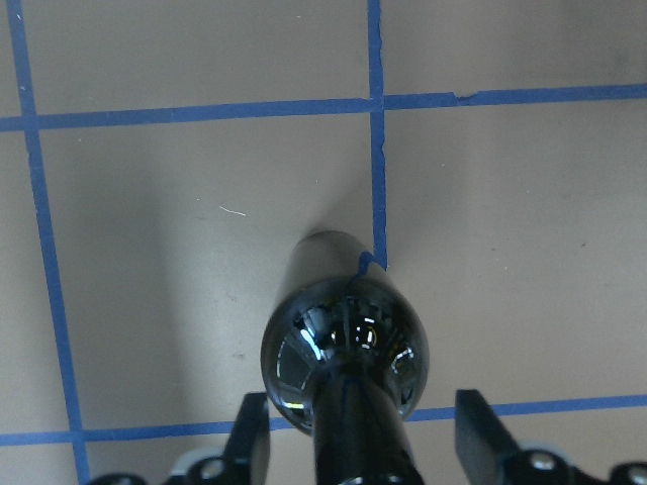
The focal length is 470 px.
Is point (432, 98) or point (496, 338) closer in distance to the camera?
point (432, 98)

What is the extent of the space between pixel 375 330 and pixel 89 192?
0.831 ft

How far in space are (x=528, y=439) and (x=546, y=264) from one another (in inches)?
5.71

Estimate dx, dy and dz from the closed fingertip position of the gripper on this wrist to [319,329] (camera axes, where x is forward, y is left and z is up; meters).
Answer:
(0.023, 0.015, 0.025)

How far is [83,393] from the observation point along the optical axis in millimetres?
360

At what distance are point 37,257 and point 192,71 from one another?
6.96 inches

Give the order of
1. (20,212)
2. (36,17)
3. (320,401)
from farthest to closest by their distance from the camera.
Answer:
(20,212), (36,17), (320,401)

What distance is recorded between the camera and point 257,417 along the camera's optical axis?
0.131 m

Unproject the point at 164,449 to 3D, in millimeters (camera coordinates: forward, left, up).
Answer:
(370, 131, -166)

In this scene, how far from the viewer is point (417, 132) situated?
332 mm

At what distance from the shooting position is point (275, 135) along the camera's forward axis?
13.00 inches

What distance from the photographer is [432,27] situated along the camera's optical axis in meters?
0.320

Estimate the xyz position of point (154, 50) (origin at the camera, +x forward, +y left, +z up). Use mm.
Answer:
(318, 120, 129)

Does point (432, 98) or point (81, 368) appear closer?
point (432, 98)

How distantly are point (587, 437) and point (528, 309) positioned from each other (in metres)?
0.123

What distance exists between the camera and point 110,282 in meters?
0.345

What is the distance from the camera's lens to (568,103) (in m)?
0.331

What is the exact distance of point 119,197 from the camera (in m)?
0.335

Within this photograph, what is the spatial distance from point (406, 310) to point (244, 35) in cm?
22.8

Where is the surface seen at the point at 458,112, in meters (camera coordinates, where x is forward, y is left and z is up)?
(0.330, -0.091, 0.090)

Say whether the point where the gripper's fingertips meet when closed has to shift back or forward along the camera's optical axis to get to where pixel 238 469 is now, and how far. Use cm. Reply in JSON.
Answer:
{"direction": "back", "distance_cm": 4.8}

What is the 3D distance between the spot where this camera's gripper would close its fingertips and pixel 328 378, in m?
0.017

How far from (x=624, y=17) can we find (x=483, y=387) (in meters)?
0.287

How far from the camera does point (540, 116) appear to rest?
0.332 meters

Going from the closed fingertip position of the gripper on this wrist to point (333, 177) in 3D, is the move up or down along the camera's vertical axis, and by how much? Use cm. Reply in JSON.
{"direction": "up", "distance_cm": 10.5}

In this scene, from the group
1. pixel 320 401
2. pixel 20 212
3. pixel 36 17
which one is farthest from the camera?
pixel 20 212
